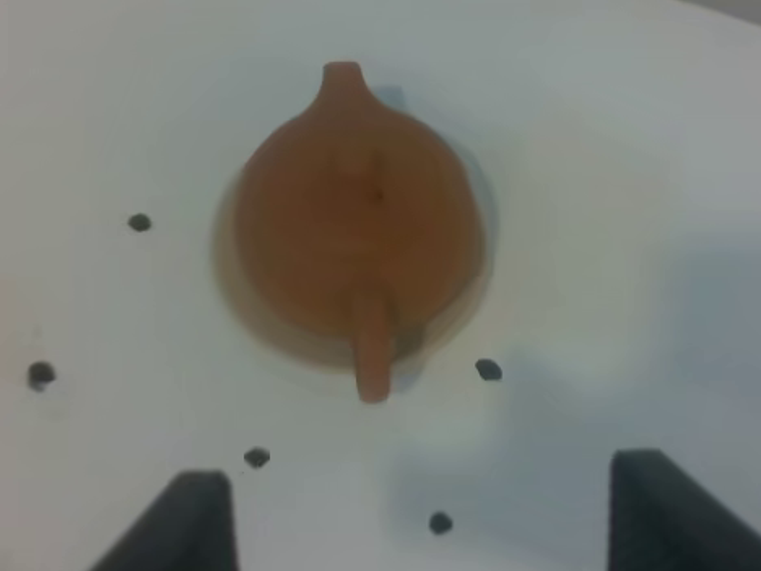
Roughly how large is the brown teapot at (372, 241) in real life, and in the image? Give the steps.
Physical span ~ 10.0 cm
Endpoints: (262, 145), (445, 306)
Span in the image = sqrt((445 - 262)**2 + (306 - 145)**2) = 244 px
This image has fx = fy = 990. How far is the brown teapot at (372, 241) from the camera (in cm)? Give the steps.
Depth = focal length * physical span / span in the image = 990 * 10.0 / 244 = 40.6 cm
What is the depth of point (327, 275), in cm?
36.3
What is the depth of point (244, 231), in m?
0.392
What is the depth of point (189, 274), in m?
0.410
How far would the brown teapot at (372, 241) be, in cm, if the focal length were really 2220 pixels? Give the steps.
Depth = focal length * physical span / span in the image = 2220 * 10.0 / 244 = 91.0 cm
